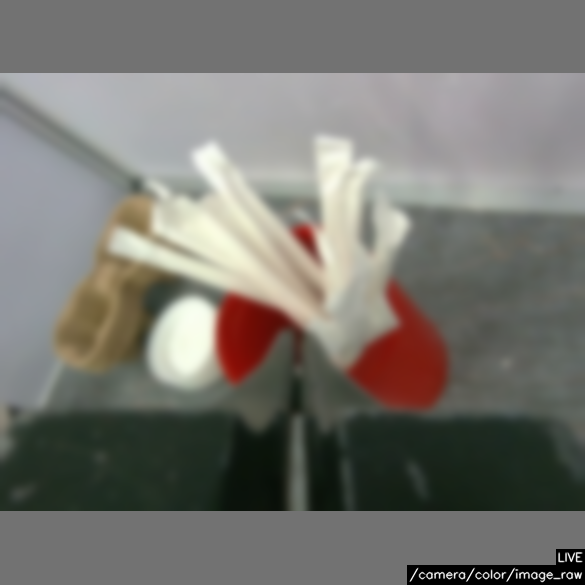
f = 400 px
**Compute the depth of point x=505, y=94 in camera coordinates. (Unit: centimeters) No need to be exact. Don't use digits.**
Twenty-six centimetres.

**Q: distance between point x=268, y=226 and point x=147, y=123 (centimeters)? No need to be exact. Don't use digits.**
Thirty-five centimetres.

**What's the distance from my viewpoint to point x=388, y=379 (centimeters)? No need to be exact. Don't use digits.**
Twenty-two centimetres.

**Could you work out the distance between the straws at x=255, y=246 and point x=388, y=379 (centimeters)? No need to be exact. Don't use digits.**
Ten centimetres.

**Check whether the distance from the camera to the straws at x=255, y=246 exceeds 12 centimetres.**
Yes.

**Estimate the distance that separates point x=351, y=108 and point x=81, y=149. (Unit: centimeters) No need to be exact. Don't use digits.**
Forty-seven centimetres.

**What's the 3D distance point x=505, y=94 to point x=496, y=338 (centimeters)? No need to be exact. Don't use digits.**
Seventeen centimetres.

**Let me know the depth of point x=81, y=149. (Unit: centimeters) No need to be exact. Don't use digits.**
Sixty-one centimetres.

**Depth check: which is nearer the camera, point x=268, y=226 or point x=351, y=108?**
Point x=268, y=226.

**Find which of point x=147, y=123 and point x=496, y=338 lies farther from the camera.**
Point x=147, y=123.

